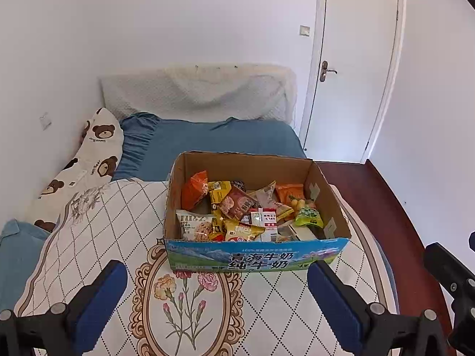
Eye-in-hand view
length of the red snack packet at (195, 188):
0.086 meters
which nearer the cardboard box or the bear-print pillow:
The cardboard box
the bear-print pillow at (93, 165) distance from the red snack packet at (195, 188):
1.000 meters
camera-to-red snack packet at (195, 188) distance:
0.473 meters
